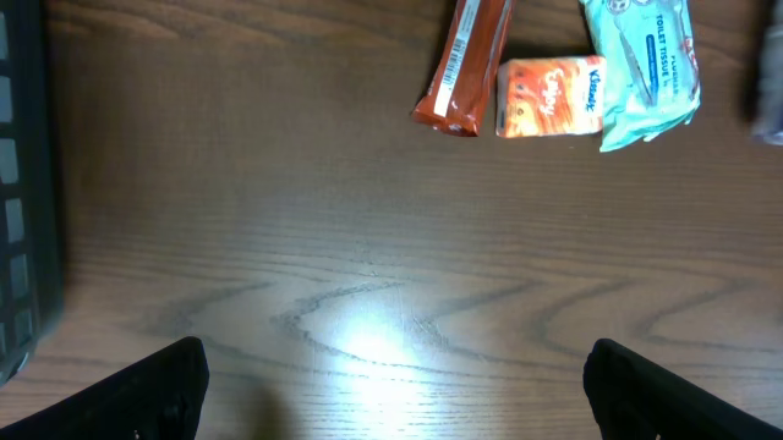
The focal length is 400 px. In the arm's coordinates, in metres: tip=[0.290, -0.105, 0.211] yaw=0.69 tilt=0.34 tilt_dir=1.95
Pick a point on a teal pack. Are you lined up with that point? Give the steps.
Teal pack: pixel (640, 28)
Spot straight below the gripper: (364, 225)
Error right in the picture ~ 0.187 m
Error up in the picture ~ 0.142 m
Picture right, in the arm's axes = (cos(yaw), sin(yaw)) = (cos(0.69), sin(0.69)) = (0.771, 0.637)
Picture up, in the arm's axes = (-sin(yaw), cos(yaw)) = (-0.637, 0.771)
Move = error right * picture right + error up * picture up = 0.187 * (0.771, 0.637) + 0.142 * (-0.637, 0.771) = (0.054, 0.229) m
Target = tip + move = (0.290, -0.105) + (0.054, 0.229) = (0.344, 0.124) m
Distance to move = sqrt(0.054**2 + 0.229**2) = 0.235 m
Lined up (within 0.02 m)? 0.235 >= 0.02, so no
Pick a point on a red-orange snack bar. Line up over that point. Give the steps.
Red-orange snack bar: pixel (449, 109)
Spot straight below the gripper: (364, 225)
Error right in the picture ~ 0.061 m
Error up in the picture ~ 0.087 m
Picture right, in the arm's axes = (cos(yaw), sin(yaw)) = (cos(0.69), sin(0.69)) = (0.771, 0.637)
Picture up, in the arm's axes = (-sin(yaw), cos(yaw)) = (-0.637, 0.771)
Move = error right * picture right + error up * picture up = 0.061 * (0.771, 0.637) + 0.087 * (-0.637, 0.771) = (-0.008, 0.106) m
Target = tip + move = (0.290, -0.105) + (-0.008, 0.106) = (0.282, 0.001) m
Distance to move = sqrt((-0.008)**2 + 0.106**2) = 0.106 m
Already lined up (within 0.02 m)? 0.106 >= 0.02, so no
